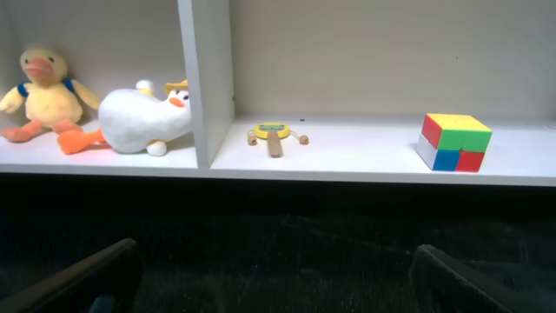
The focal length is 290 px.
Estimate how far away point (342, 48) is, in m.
0.411
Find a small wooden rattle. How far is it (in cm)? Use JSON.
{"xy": [274, 135], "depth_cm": 38.2}
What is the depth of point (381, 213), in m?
0.390
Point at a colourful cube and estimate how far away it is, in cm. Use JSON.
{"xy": [456, 142], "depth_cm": 29.7}
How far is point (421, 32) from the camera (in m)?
0.397
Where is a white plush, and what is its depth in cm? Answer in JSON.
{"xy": [143, 122], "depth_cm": 31.8}
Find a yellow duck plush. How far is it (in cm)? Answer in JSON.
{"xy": [42, 94], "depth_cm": 37.9}
